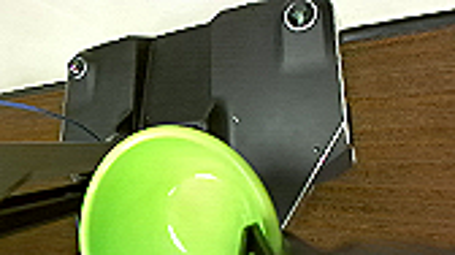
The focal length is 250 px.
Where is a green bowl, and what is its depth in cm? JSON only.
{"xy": [177, 196], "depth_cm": 17.7}
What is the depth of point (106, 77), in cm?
58.4
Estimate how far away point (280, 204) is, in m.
0.385
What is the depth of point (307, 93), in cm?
40.6
